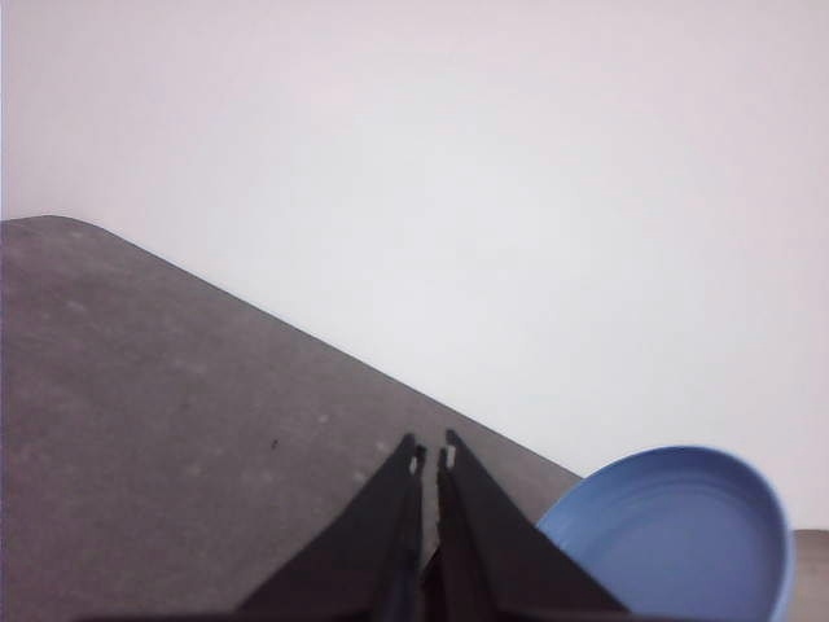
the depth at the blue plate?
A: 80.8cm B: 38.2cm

B

